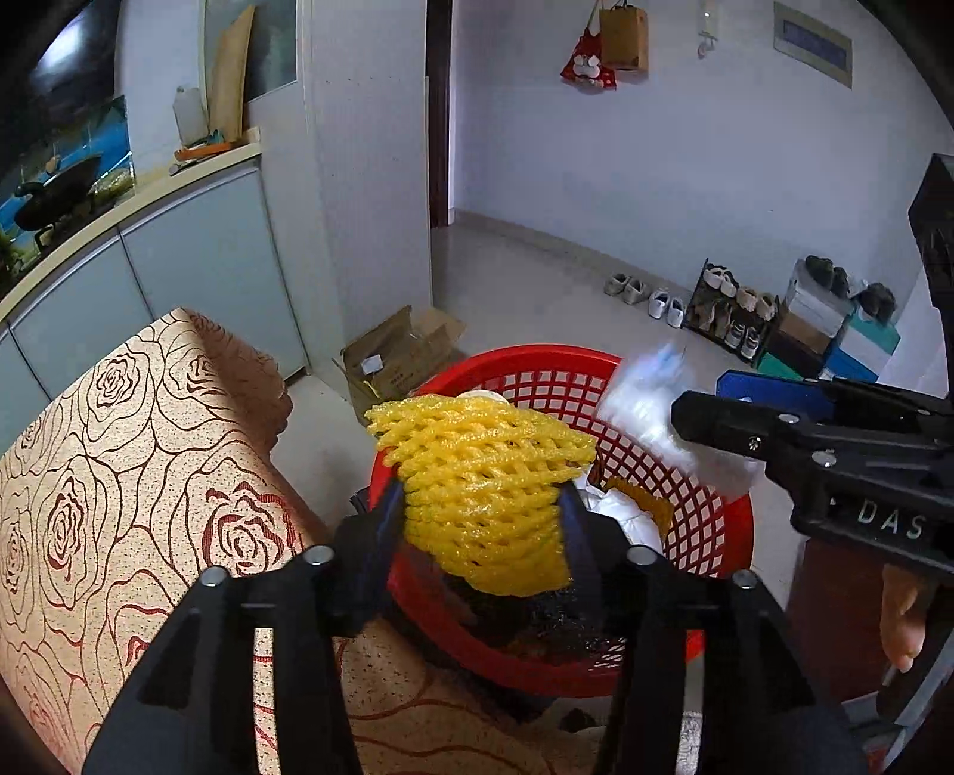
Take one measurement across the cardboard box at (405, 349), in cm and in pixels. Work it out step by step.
Real size ≈ 33.8 cm
Endpoints: (349, 390), (451, 317)
Apparent size = √((451 - 349)² + (390 - 317)²) = 125 px
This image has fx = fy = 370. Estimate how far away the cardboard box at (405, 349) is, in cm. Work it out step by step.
Distance = focal length · real size / apparent size = 370 · 33.8 / 125 = 100.0 cm
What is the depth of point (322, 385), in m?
1.149
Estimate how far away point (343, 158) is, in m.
0.593
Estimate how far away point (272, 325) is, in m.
0.950
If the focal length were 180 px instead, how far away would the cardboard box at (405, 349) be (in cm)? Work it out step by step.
Distance = focal length · real size / apparent size = 180 · 33.8 / 125 = 48.7 cm
